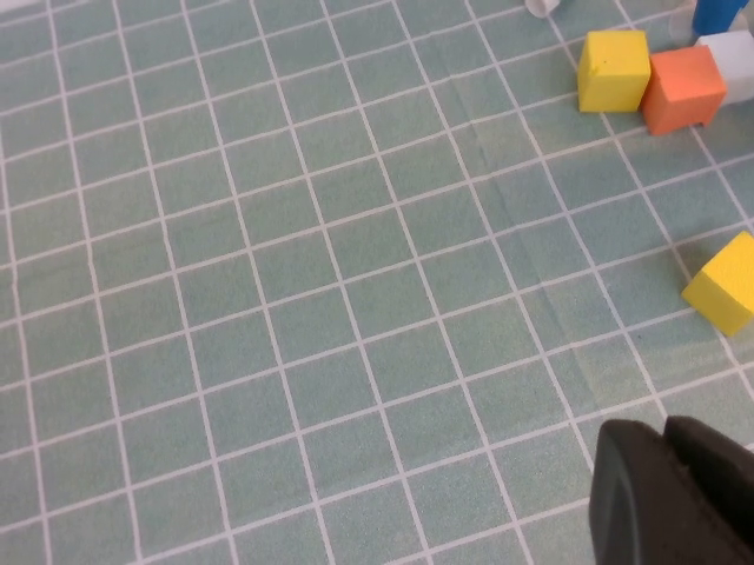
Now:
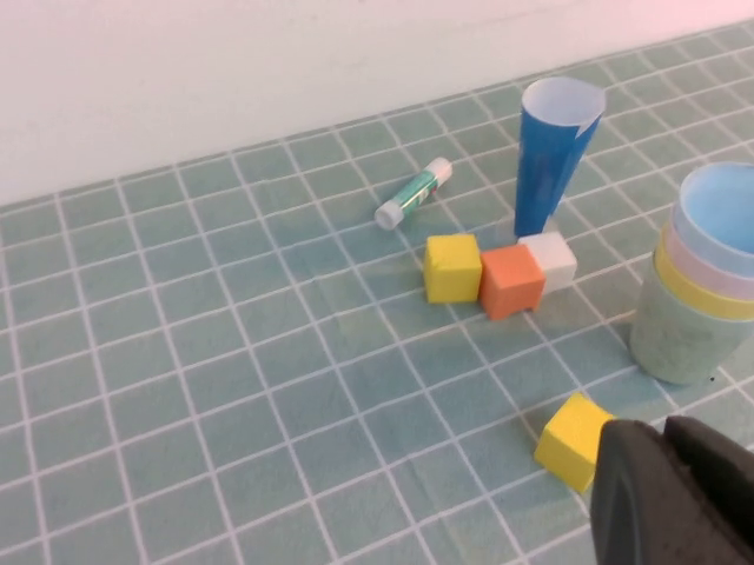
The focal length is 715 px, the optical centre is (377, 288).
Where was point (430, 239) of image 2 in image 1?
[591, 35]
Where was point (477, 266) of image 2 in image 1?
[645, 72]
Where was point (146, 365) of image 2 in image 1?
[274, 167]
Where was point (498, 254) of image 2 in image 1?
[672, 58]
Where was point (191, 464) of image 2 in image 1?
[320, 273]
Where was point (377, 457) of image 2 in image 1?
[508, 282]
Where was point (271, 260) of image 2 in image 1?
[403, 53]
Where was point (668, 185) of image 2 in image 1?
out of view
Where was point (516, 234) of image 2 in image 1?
[696, 31]
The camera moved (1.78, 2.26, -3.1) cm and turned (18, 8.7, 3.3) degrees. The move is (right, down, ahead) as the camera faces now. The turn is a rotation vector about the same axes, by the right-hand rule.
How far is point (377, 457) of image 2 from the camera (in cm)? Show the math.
Same point in image 1: (508, 282)
Lens distortion: small
With the camera's turn undone = (508, 282) rotated by (-18, -8.7, -3.3) degrees = (407, 507)
Disparity in y = 507 − 457 = 50 px
Pixels from centre = 507 − 288 = 219 px
Depth = (focal length × move down − pixels from centre × move ahead) / disparity = (715 × 2.26 − 219 × (-3.1)) / 50 = (1615.9 − (-678.9)) / 50 = 2294.8 / 50 = 45.9 cm
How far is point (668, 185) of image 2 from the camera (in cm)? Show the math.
Same point in image 1: out of view, so can't triangulate
Depth ≈ 62.7 cm
